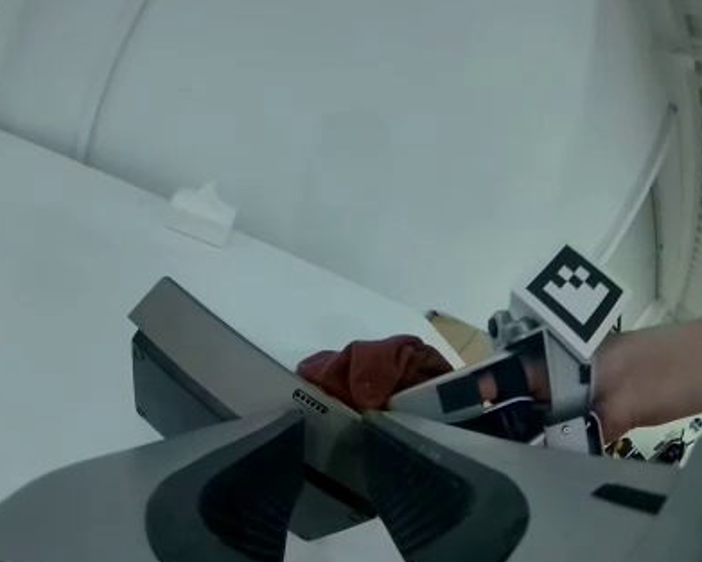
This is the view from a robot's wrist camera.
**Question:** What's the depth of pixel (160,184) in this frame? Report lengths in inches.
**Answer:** 18.3 inches.

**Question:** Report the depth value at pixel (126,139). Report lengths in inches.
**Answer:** About 15.8 inches.

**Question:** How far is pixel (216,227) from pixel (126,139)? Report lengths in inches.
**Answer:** They're about 12.5 inches apart.

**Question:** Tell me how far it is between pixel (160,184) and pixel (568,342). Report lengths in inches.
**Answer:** Looks like 26.0 inches.

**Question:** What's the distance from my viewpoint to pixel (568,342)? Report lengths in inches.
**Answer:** About 5.3 inches.

